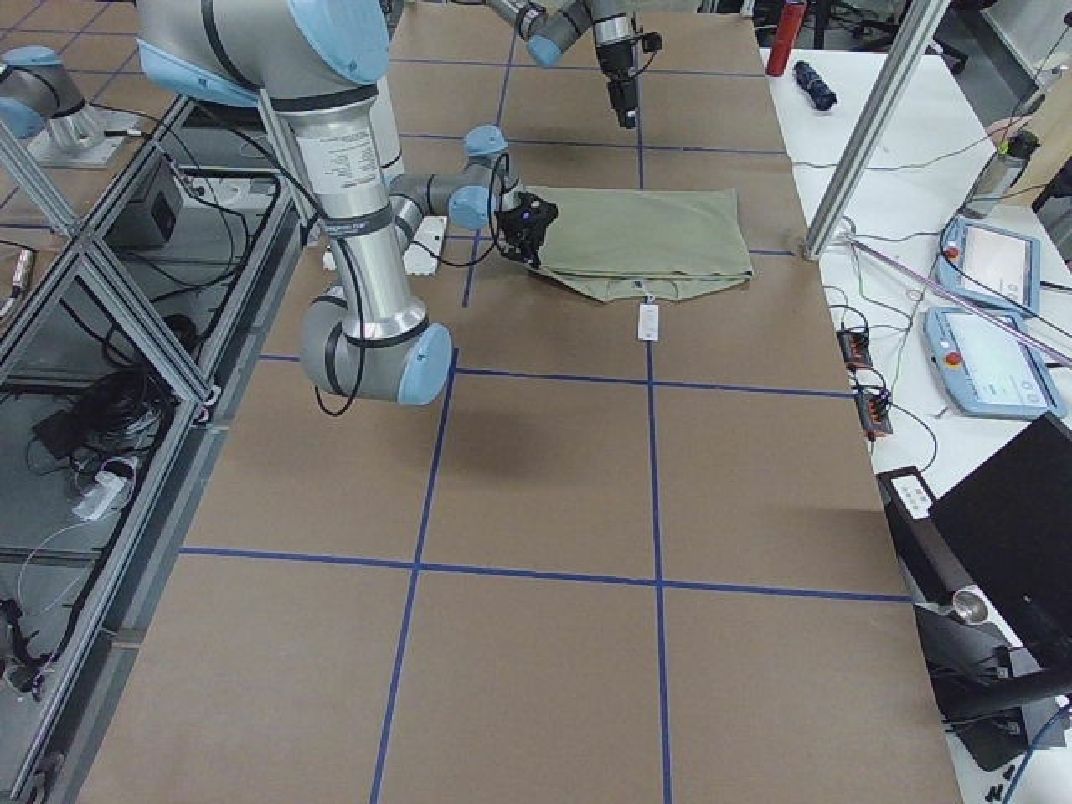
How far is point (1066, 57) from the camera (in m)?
1.49
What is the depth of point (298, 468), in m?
1.12
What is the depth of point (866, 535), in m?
1.05
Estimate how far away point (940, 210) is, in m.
1.70
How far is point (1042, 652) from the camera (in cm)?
89.2
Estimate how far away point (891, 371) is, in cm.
136.7
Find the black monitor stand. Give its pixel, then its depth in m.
(982, 684), 0.973 m
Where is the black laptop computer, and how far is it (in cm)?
(1000, 526), 88.1 cm
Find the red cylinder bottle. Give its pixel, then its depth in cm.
(789, 24), 198.0 cm
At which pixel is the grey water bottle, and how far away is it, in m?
(1014, 153), 1.544 m
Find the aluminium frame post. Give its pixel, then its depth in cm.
(918, 30), 102.3 cm
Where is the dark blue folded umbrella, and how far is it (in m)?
(808, 77), 2.032 m
